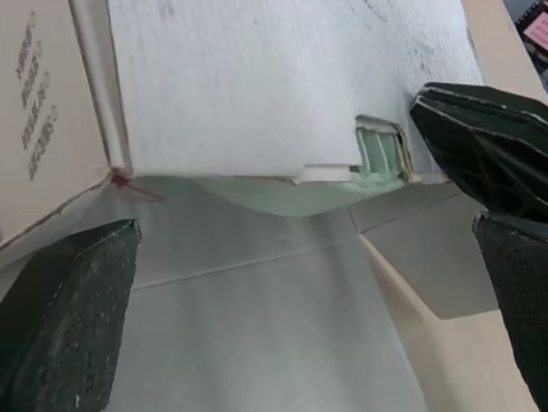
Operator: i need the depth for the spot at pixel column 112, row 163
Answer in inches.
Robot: 2.7
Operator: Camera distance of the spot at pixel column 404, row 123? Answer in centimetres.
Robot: 13.6
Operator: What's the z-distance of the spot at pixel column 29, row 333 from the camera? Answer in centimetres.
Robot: 5.9
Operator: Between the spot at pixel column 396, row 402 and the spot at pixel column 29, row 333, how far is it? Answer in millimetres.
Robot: 193
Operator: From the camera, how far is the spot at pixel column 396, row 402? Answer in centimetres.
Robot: 21.8
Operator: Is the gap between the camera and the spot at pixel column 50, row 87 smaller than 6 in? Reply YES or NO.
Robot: YES.
